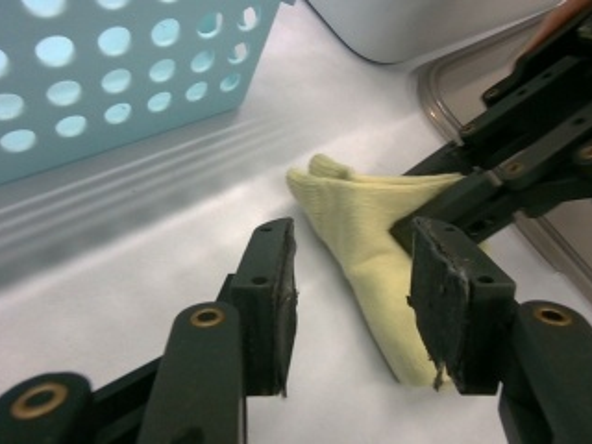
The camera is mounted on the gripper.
**How far into the scene is point (443, 228), counting from the camera?**
Around 9.0 cm.

**Could you check which is nearer to the camera, point (354, 278) or point (213, 124)?**
Point (354, 278).

**How far is point (378, 426) from me, looking through this camera?**
Around 14.0 cm.

**What's the distance to point (300, 278) from the camera position?**
Around 15.7 cm.

**Is point (520, 126) at less than 30 cm from the camera?**
Yep.

